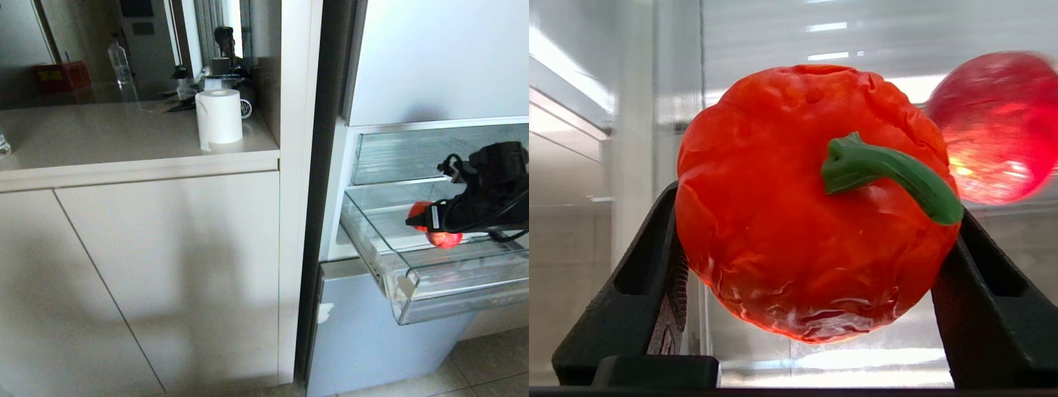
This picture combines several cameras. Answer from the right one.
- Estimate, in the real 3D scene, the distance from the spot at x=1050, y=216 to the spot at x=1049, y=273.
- 6.5 in
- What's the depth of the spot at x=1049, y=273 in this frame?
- 41.7 in
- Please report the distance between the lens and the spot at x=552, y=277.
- 43.8 in
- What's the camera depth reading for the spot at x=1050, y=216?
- 42.5 in
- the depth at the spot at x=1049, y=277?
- 41.6 in
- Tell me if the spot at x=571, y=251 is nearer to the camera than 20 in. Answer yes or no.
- no
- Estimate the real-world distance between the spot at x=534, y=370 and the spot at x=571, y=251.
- 15.3 in
